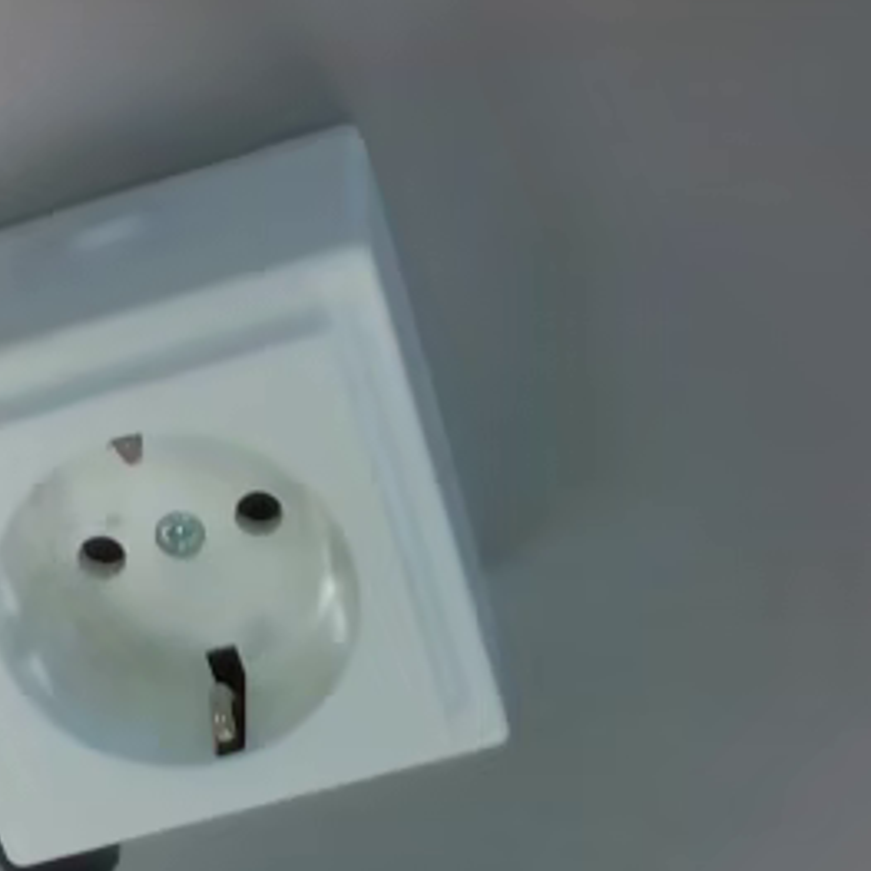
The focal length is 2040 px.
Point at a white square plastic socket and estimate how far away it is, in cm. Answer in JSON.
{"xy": [137, 428], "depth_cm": 20.6}
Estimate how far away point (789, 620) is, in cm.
27.1
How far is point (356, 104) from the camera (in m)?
0.24
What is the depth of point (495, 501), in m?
0.26
